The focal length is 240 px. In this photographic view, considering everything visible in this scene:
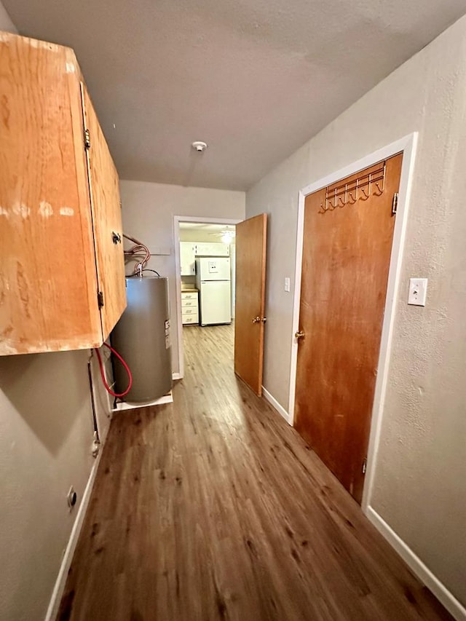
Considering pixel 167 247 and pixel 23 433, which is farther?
pixel 167 247

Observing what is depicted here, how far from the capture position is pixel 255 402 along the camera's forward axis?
256cm

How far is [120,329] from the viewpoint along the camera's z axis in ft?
7.54

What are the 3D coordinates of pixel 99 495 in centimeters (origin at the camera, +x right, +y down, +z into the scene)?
(-85, 118, 153)

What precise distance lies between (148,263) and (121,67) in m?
1.80

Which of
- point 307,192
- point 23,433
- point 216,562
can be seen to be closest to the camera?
point 23,433

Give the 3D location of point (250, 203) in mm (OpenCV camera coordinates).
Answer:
(206, -1290, 2893)

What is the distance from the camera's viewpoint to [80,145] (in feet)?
2.30

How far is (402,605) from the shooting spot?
3.40 ft

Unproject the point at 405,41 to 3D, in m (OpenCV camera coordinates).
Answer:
(0.71, -1.12, 1.00)

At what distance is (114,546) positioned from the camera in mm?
1248

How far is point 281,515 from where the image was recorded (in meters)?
1.41

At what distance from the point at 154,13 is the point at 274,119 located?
0.85 meters

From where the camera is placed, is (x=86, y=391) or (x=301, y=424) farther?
(x=301, y=424)

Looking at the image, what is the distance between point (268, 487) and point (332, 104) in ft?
7.87

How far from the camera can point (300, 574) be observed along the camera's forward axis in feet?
3.75

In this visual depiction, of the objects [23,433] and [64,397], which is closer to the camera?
[23,433]

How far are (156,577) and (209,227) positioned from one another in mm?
4755

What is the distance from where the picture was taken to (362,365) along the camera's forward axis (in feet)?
4.61

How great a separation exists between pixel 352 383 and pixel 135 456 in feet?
5.50

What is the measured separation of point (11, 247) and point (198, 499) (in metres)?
1.65

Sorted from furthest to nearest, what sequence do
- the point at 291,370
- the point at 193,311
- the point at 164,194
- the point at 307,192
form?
the point at 193,311 > the point at 164,194 > the point at 291,370 > the point at 307,192

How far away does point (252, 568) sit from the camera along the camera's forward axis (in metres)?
1.16
